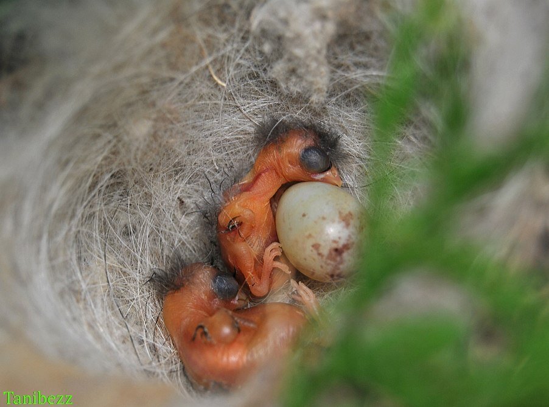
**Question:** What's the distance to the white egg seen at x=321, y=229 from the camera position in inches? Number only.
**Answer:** 3.4

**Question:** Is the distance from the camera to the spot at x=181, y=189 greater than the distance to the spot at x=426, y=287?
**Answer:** yes

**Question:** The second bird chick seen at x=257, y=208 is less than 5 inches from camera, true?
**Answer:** yes

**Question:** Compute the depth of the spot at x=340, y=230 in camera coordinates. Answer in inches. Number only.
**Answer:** 3.4

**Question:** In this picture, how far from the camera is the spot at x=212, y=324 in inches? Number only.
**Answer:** 3.4

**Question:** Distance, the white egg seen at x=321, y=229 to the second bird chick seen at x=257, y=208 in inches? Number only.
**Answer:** 0.6

